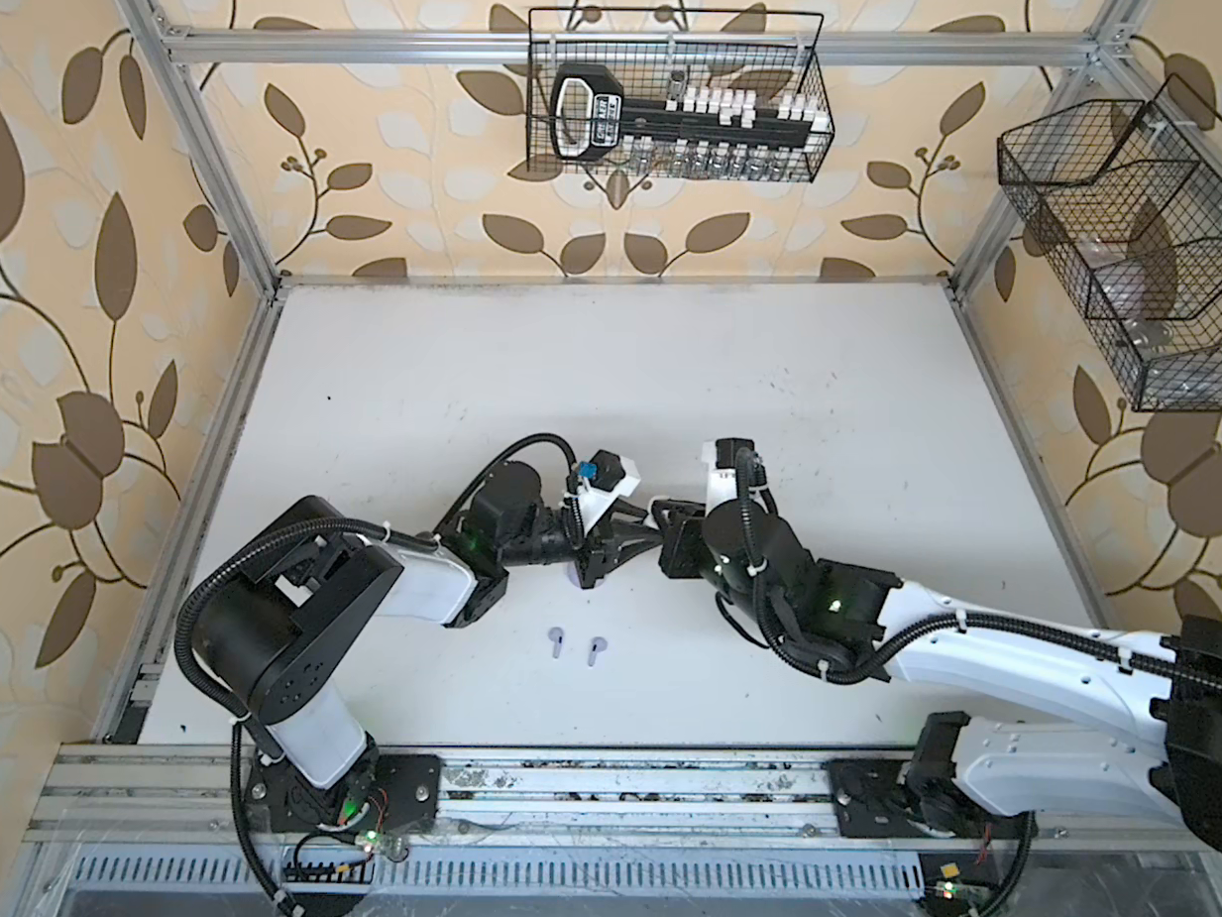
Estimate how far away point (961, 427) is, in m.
1.043
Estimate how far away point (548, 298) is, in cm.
122.4
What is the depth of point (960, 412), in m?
1.059
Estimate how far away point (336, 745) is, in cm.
61.7
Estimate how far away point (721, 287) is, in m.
1.223
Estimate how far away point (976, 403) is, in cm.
107.8
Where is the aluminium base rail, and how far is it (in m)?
(645, 826), 0.746 m
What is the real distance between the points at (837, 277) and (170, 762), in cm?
116.2
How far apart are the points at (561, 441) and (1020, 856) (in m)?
0.599
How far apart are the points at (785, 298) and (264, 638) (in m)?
0.971
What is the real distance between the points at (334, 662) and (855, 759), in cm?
59.2
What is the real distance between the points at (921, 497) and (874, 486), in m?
0.061
